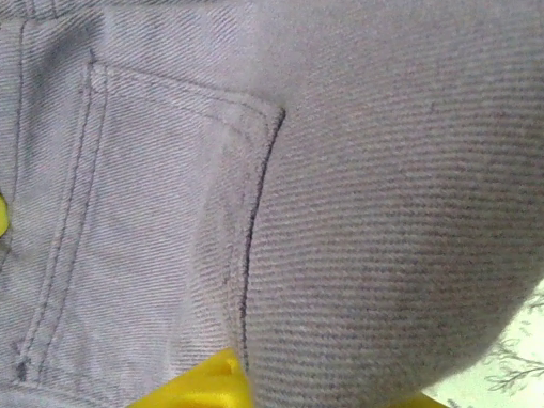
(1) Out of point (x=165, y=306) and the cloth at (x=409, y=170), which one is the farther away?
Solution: Point (x=165, y=306) lies farther out.
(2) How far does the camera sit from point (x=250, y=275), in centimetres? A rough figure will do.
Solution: I'd estimate 7 centimetres.
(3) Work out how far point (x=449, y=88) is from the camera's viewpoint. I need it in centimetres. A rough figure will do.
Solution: Estimated at 6 centimetres.
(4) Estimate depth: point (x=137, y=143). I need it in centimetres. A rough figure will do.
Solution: Its depth is about 14 centimetres.
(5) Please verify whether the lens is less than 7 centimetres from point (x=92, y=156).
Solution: No.
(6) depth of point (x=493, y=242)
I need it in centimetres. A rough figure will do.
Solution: Maybe 6 centimetres.
